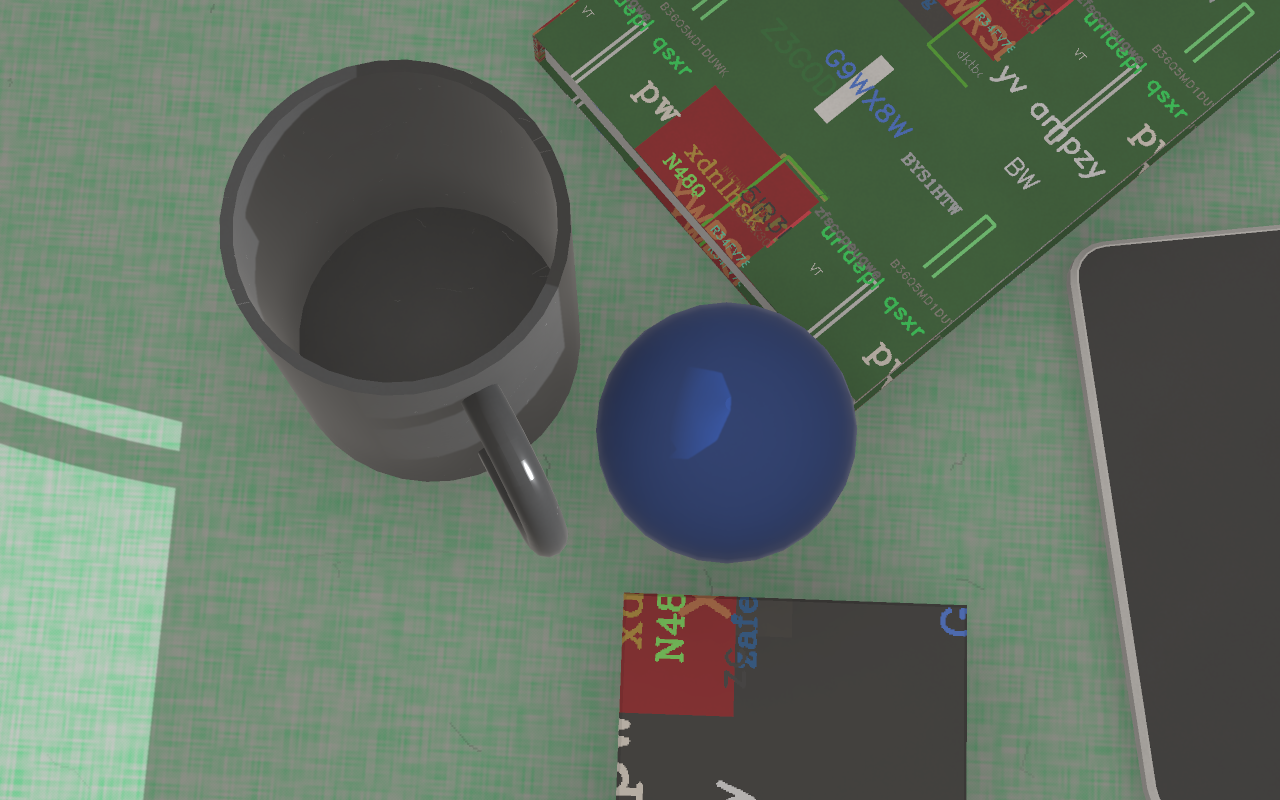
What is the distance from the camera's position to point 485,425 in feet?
1.58

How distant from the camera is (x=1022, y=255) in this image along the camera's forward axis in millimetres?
566

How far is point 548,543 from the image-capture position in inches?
19.69

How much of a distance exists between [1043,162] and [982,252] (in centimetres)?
3.1

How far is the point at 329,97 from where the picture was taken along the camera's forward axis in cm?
49.1

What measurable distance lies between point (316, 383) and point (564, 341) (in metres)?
0.07

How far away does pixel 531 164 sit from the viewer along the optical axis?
0.50 metres

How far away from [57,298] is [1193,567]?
317mm

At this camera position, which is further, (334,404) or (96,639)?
(96,639)

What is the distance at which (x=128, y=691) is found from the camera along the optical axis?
0.56m

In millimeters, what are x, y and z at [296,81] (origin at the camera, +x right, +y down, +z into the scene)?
(-97, -90, 596)

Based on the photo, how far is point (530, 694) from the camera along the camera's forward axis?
0.56 metres

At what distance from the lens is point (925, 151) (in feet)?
1.88

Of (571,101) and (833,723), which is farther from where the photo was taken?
(571,101)

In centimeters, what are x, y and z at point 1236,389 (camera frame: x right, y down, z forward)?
(16.1, -0.3, 57.0)

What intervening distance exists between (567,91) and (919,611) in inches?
7.01

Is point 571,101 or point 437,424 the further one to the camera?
point 571,101
